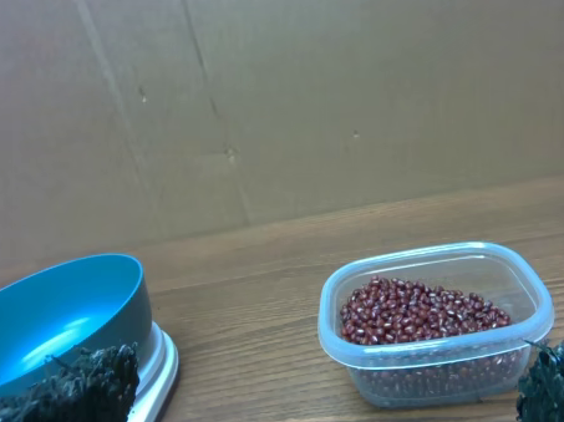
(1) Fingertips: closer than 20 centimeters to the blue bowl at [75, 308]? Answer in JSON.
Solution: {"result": false}
